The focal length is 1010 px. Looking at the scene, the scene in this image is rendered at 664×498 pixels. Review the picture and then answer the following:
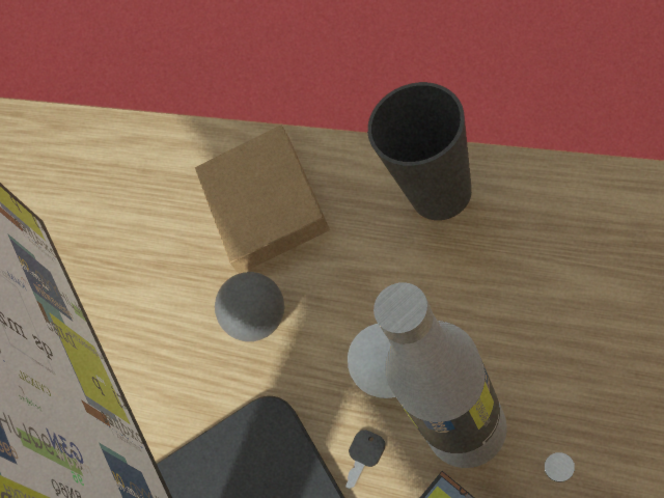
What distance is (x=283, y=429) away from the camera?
2.556 feet

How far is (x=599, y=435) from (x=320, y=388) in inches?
8.44

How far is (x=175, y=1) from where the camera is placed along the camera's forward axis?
6.860 ft

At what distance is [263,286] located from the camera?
79.5cm

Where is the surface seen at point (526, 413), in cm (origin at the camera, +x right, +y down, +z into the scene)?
(14.3, 12.1, 74.3)

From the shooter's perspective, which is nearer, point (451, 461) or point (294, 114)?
point (451, 461)

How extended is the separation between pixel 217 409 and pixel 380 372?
156 mm

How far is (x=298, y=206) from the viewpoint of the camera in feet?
2.787

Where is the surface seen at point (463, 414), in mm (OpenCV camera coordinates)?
(83, 104, 637)

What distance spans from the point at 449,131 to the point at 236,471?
1.033ft

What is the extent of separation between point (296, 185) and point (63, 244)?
23.6 cm

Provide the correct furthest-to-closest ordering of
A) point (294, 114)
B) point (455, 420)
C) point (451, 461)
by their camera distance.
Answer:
point (294, 114), point (451, 461), point (455, 420)

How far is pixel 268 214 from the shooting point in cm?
85.5

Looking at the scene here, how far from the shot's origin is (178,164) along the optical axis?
36.83 inches

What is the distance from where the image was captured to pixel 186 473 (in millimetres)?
785

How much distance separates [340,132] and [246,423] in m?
0.277

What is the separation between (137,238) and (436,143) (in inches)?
11.28

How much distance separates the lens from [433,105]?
2.568ft

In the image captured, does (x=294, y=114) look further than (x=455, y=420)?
Yes

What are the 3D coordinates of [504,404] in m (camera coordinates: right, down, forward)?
(0.128, 0.115, 0.751)

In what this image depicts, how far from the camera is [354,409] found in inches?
30.76

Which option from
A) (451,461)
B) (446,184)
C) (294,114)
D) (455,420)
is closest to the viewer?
(455,420)
